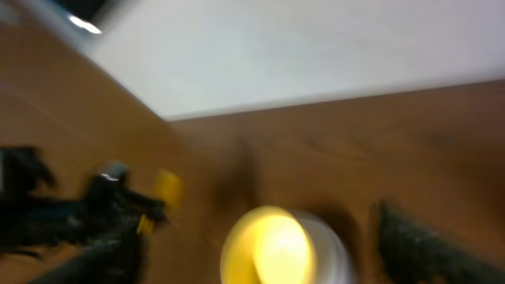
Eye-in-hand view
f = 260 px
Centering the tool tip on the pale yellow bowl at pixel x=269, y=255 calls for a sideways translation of 1.0 in right.
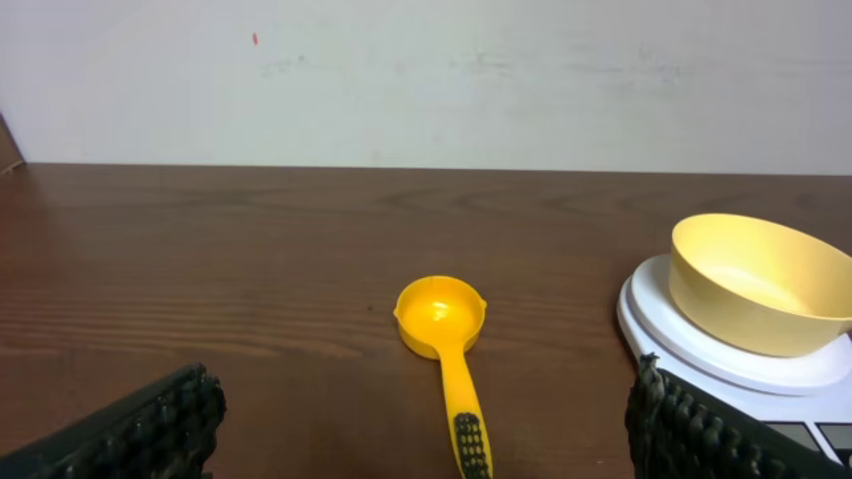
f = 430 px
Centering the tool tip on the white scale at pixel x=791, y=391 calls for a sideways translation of 8.7 in right.
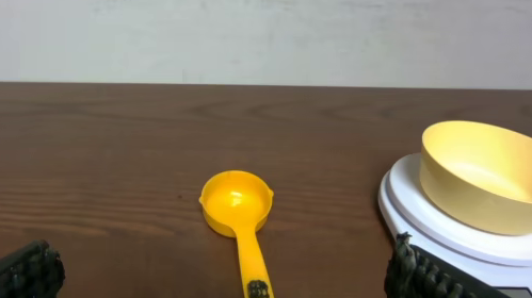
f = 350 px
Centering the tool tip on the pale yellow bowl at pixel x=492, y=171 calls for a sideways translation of 10.0 in right.
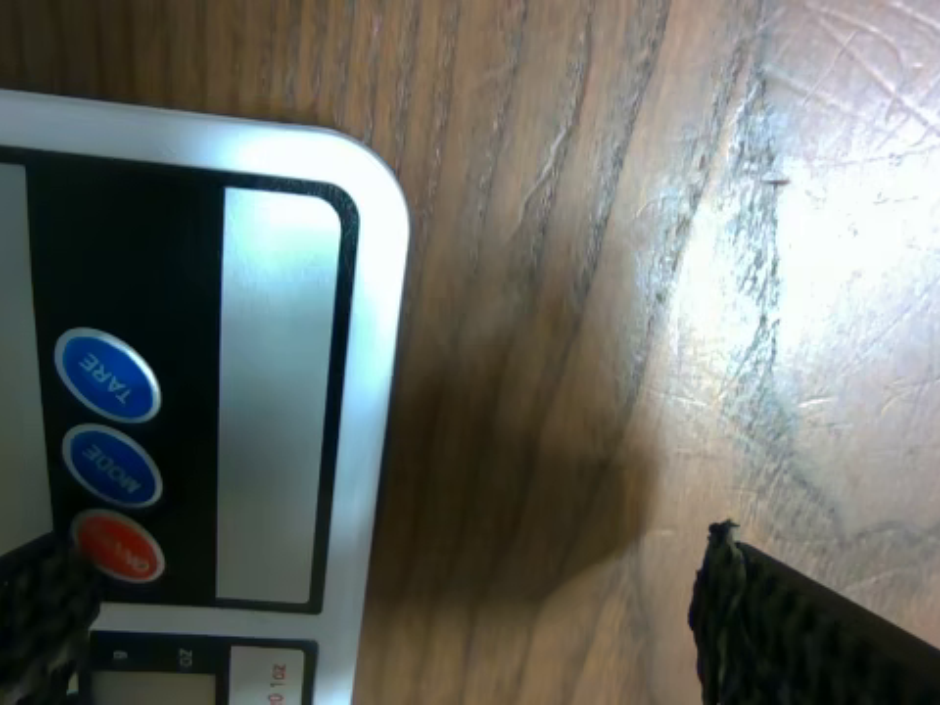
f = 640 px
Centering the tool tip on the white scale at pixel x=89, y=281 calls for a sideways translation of 1.5 in left.
